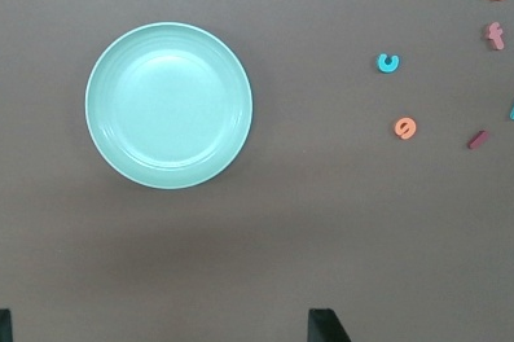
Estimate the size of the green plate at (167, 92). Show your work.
Actual span ≈ 19.7 cm
Opposite edges: (168, 22), (168, 188)
Apparent span = 188 − 22 = 166 px
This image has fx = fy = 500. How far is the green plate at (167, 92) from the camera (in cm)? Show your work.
Distance = focal length × actual span / apparent span = 500 × 19.7 / 166 = 59.3 cm
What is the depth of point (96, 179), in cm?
63.1
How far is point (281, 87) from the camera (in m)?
0.614
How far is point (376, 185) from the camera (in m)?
0.633
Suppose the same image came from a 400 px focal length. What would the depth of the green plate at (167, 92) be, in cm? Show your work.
Distance = focal length × actual span / apparent span = 400 × 19.7 / 166 = 47.5 cm
